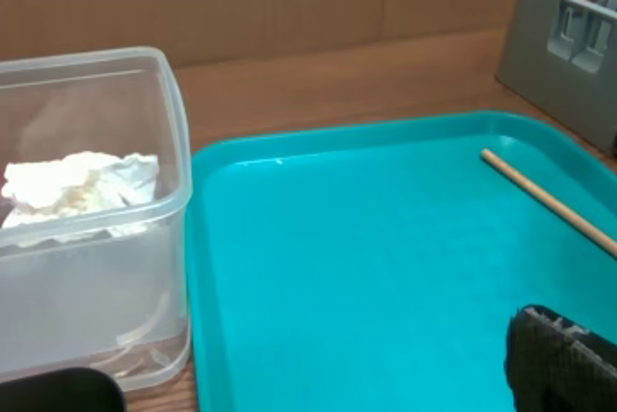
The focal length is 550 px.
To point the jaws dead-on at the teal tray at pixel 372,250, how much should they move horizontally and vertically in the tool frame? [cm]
right 7.9; down 15.0
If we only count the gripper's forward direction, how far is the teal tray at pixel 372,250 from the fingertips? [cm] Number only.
21.2
